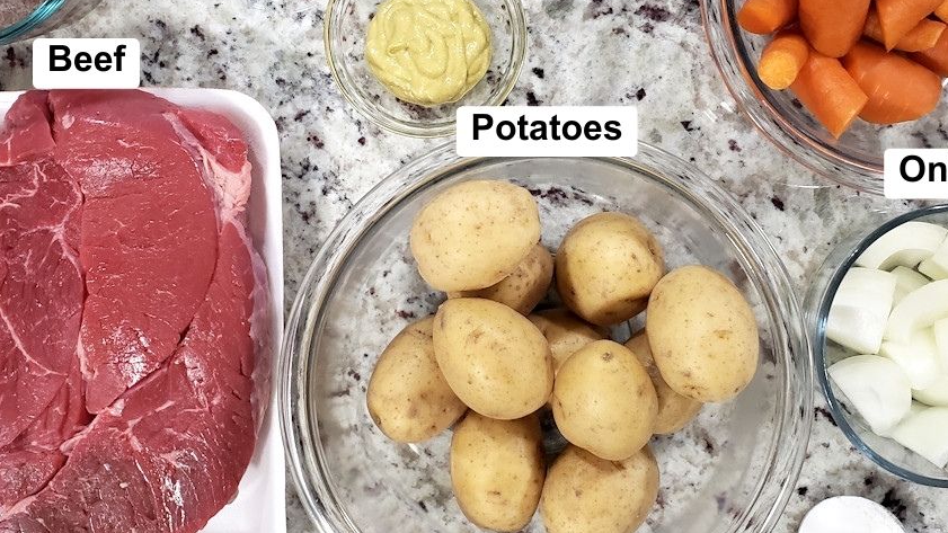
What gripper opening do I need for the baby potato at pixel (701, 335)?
4.1 centimetres.
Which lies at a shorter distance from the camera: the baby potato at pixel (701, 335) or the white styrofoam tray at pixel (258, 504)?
The baby potato.
